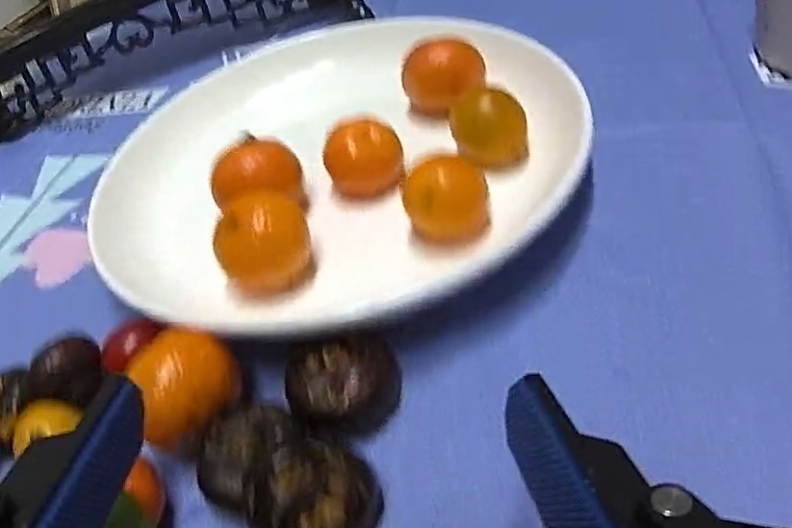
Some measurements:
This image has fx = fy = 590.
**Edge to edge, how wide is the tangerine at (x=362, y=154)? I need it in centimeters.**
3.7

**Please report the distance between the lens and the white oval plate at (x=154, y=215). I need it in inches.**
12.3

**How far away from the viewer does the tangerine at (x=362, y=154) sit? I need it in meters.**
0.269

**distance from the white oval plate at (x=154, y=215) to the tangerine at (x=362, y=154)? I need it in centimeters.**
12.1

